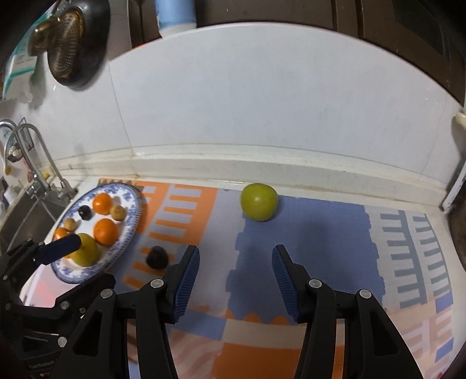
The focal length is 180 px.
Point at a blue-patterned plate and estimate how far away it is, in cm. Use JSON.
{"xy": [132, 230], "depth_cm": 21.9}
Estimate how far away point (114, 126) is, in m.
0.28
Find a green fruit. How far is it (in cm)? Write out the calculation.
Location: (258, 202)
Opposite edges: (240, 202), (278, 202)
Span in pixels = 278 − 240 = 38 px
Real span ≈ 4.8 cm
Depth = focal length × real span ÷ span in pixels = 180 × 4.8 ÷ 38 = 22.7 cm
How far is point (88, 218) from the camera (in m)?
0.25
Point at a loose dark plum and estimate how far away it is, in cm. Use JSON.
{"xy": [156, 256], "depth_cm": 18.2}
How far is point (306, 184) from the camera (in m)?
0.27
